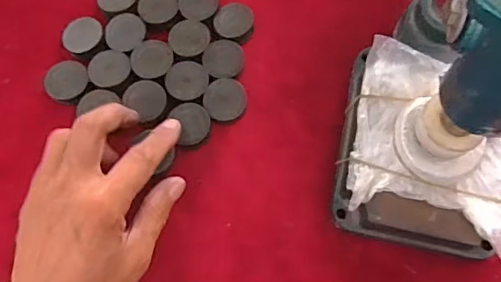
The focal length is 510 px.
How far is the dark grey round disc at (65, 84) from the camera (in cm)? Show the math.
Edges: (43, 81), (88, 81)
Real span: about 3.6 cm
Span in pixels = 88 - 43 = 45 px
Depth = focal length * real span / span in pixels = 510 * 3.6 / 45 = 40.8 cm
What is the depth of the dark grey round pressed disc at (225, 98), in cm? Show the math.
Edges: (224, 78), (225, 123)
Real span: about 3.5 cm
Span in pixels = sqrt((225 - 224)^2 + (123 - 78)^2) = 45 px
Depth = focal length * real span / span in pixels = 510 * 3.5 / 45 = 39.7 cm
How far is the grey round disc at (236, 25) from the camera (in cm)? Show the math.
Edges: (212, 23), (254, 23)
Real span: about 3.4 cm
Span in pixels = 254 - 212 = 42 px
Depth = focal length * real span / span in pixels = 510 * 3.4 / 42 = 41.3 cm
